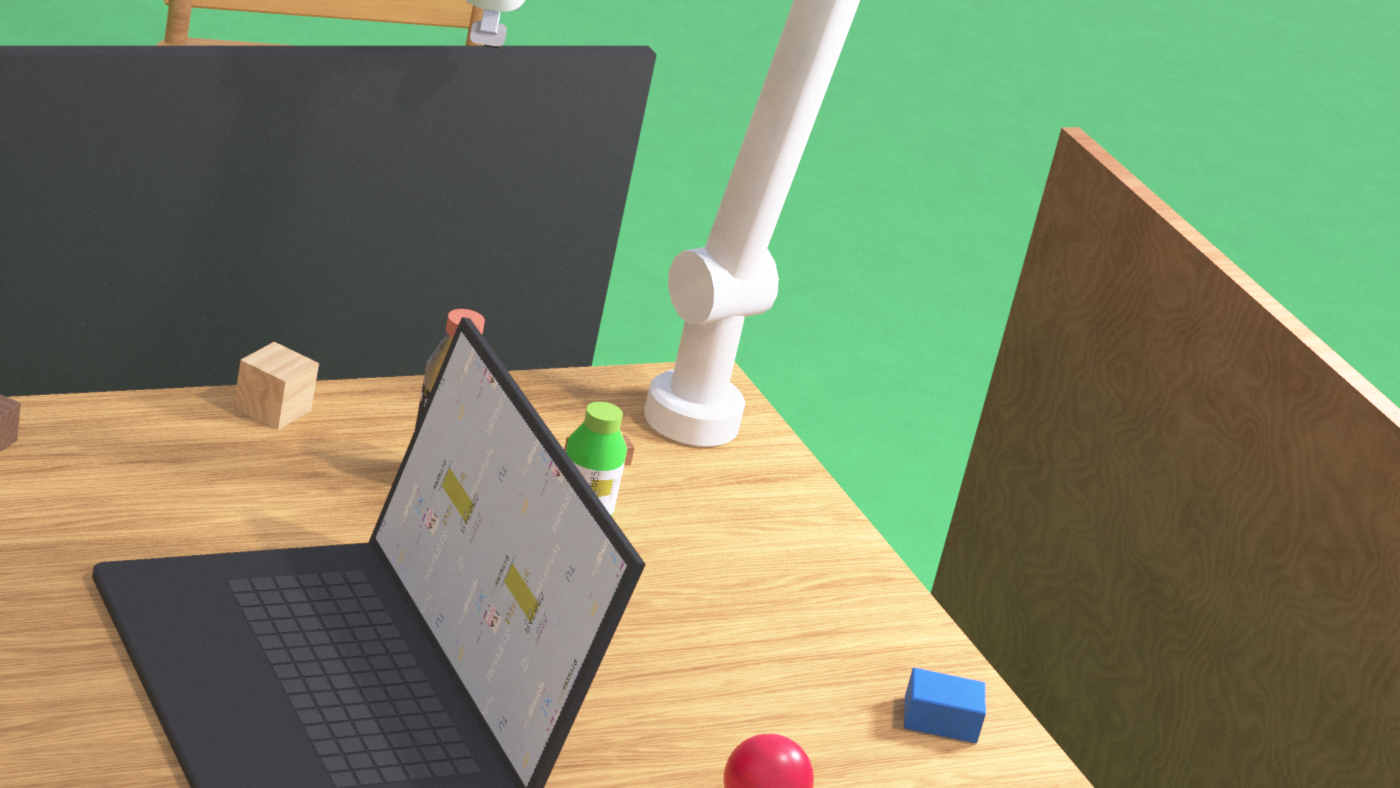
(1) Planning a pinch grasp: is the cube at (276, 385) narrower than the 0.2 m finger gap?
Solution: Yes.
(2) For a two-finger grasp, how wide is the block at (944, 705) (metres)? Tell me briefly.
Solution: Around 0.06 m across.
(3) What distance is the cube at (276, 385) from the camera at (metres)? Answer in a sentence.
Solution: That's 2.61 m.
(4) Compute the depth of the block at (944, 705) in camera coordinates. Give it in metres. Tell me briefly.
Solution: 2.41 m from the camera.
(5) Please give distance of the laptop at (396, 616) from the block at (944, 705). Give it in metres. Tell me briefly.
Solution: Around 0.43 m, point to point.
